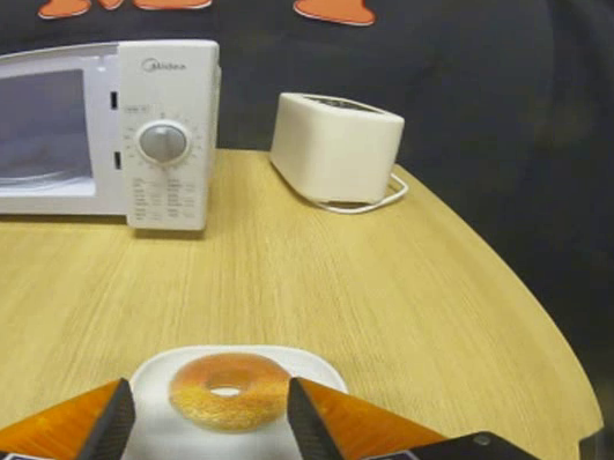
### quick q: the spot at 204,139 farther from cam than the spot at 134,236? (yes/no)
no

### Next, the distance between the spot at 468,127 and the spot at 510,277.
556 mm

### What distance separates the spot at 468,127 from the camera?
803 mm

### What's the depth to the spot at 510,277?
381 mm

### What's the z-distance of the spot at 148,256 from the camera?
333 mm

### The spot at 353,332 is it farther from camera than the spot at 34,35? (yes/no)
no

